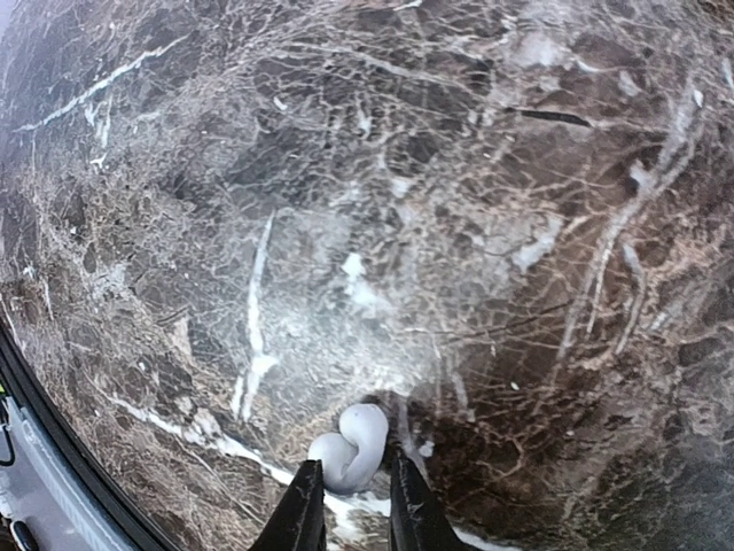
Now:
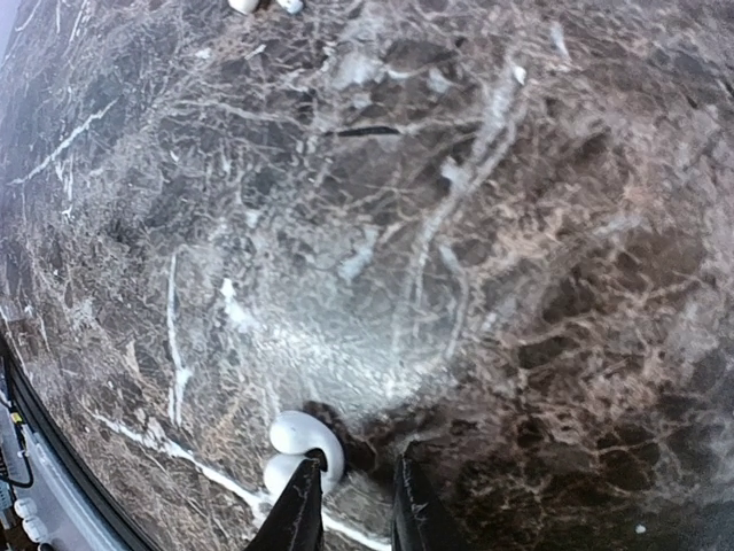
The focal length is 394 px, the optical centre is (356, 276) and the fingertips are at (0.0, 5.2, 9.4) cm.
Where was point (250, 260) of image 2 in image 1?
[393, 234]
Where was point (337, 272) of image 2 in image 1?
[511, 259]
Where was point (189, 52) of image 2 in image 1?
out of view
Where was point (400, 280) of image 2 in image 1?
[582, 274]
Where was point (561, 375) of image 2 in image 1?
[708, 373]
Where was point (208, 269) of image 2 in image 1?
[324, 240]
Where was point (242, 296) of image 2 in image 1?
[375, 275]
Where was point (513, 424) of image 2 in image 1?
[662, 418]
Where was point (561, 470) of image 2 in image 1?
[692, 460]
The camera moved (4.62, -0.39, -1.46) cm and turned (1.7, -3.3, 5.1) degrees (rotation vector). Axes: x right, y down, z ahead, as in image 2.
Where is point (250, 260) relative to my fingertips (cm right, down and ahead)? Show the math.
Match in image 1: (393, 234)
Lens distortion: small
With the camera's turn undone = (393, 234) rotated by (-1.7, 3.3, -5.1) degrees = (412, 241)
Parallax in x = 412 - 250 = 162 px
Pixels from centre = 412 - 356 = 56 px
Depth = (focal length × move right - pixels from centre × move ahead) / parallax = (394 × 4.62 - 56 × (-1.46)) / 162 = (1820.28 - (-81.76)) / 162 = 1902.04 / 162 = 11.7 cm
Right of the camera = (x - centre x) × depth / focal length = (250 - 356) × 11.7 / 394 = -3.1 cm
Down from the camera = (y - centre y) × depth / focal length = (260 - 276) × 11.7 / 394 = -0.5 cm
Offset = (right, down, depth) - fingertips = (-3.1, -0.5, 11.7) - (0.0, 5.2, 9.4) = (-3.1, -5.7, 2.3) cm
Between the fingers? no
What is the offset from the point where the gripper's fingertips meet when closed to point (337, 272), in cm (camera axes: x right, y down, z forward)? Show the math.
Match in image 1: (511, 259)
Lens distortion: small
With the camera's turn undone = (511, 259) rotated by (-1.7, 3.3, -5.1) degrees = (536, 255)
Parallax in x = 536 - 337 = 199 px
Pixels from centre = 536 - 356 = 180 px
Depth = (focal length × move right - pixels from centre × move ahead) / parallax = (394 × 4.62 - 180 × (-1.46)) / 199 = (1820.28 - (-262.8)) / 199 = 2083.08 / 199 = 10.5 cm
Right of the camera = (x - centre x) × depth / focal length = (337 - 356) × 10.5 / 394 = -0.5 cm
Down from the camera = (y - centre y) × depth / focal length = (272 - 276) × 10.5 / 394 = -0.1 cm
Offset = (right, down, depth) - fingertips = (-0.5, -0.1, 10.5) - (0.0, 5.2, 9.4) = (-0.5, -5.3, 1.1) cm
Between the fingers? no
